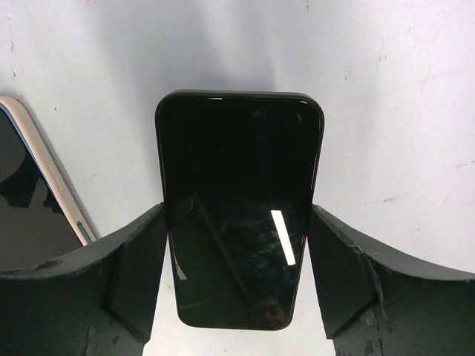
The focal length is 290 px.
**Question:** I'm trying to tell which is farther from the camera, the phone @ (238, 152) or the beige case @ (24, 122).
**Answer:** The beige case

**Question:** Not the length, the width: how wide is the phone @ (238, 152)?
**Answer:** 2.8 in

